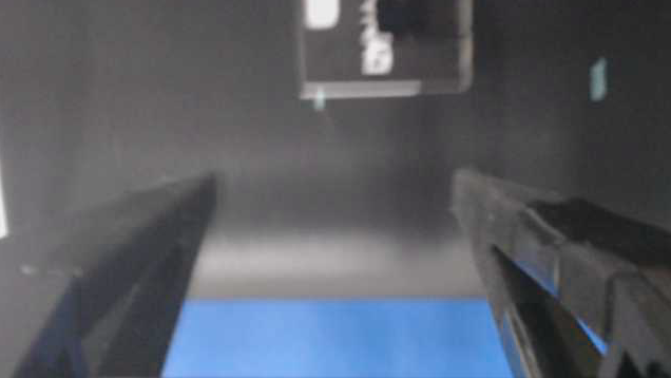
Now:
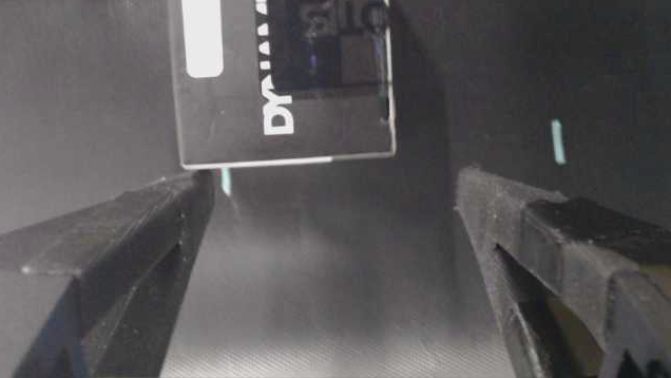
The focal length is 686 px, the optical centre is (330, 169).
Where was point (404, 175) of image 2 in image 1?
[467, 102]
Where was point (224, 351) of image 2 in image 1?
[313, 233]
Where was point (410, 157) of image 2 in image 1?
[474, 88]
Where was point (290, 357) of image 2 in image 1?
[365, 241]
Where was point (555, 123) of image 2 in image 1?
[597, 66]
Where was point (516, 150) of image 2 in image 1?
[562, 87]
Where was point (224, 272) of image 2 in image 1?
[316, 172]
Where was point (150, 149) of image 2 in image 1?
[262, 69]
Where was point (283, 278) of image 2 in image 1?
[363, 179]
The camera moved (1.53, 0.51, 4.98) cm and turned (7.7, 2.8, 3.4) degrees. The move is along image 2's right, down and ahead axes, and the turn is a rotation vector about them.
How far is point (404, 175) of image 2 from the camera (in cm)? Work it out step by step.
In image 1: (467, 102)
Lens distortion: small
Without the rotation = (467, 102) rotated by (-7.7, -2.8, -3.4) degrees = (430, 188)
Disparity in x = 430 − 404 = 26 px
Pixels from centre = 430 − 330 = 100 px
Depth = (focal length × move right − pixels from centre × move ahead) / disparity = (686 × 1.53 − 100 × 4.98) / 26 = (1049.58 − 498) / 26 = 551.58 / 26 = 21.2 cm
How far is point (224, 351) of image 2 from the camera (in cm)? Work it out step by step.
In image 1: (313, 233)
Lens distortion: small
Without the rotation = (313, 233) rotated by (-7.7, -2.8, -3.4) degrees = (285, 330)
Disparity in x = 285 − 224 = 61 px
Pixels from centre = 285 − 330 = -45 px
Depth = (focal length × move right − pixels from centre × move ahead) / disparity = (686 × 1.53 − (-45) × 4.98) / 61 = (1049.58 − (-224.1)) / 61 = 1273.68 / 61 = 20.9 cm
